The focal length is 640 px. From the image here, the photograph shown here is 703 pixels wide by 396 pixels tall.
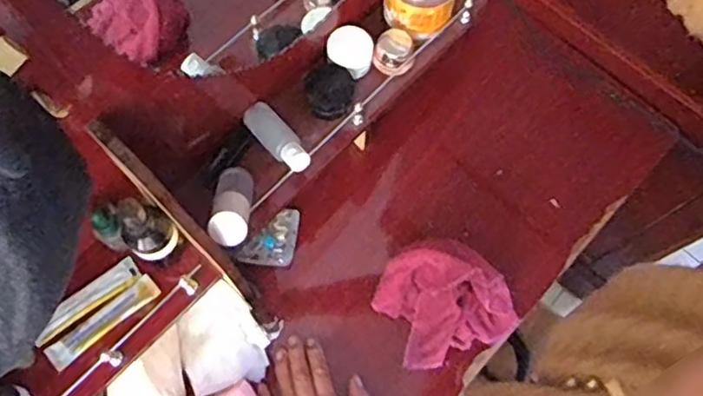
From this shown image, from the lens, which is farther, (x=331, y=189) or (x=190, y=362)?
(x=331, y=189)

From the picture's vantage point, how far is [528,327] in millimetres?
1270

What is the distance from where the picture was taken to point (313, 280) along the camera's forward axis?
1209 millimetres

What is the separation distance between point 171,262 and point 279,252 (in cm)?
17.3

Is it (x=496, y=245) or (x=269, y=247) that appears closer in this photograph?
(x=269, y=247)

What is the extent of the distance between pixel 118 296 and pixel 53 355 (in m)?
0.078

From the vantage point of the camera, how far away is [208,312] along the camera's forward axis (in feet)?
2.374

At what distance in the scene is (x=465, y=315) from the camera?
760 millimetres

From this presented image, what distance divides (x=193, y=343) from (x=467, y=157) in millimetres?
609

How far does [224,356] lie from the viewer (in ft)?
2.367

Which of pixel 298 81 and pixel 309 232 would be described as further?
pixel 309 232

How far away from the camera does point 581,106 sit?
1028 millimetres

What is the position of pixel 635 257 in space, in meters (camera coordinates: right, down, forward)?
(0.603, 0.126, 1.358)

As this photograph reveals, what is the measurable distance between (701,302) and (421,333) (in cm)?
49.0

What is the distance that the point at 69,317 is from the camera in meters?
0.615

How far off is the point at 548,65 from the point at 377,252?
1.498 ft

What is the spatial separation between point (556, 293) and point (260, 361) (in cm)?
105.9

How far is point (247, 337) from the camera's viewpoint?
0.734 metres

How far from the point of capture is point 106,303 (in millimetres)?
629

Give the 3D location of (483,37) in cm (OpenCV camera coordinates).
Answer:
(21.3, -25.8, 103.1)

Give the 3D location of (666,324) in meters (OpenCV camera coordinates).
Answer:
(0.150, 0.060, 0.304)

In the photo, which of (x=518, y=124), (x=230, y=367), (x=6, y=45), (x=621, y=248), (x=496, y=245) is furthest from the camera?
(x=621, y=248)

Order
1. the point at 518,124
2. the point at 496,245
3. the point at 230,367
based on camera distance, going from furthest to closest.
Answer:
the point at 496,245, the point at 518,124, the point at 230,367
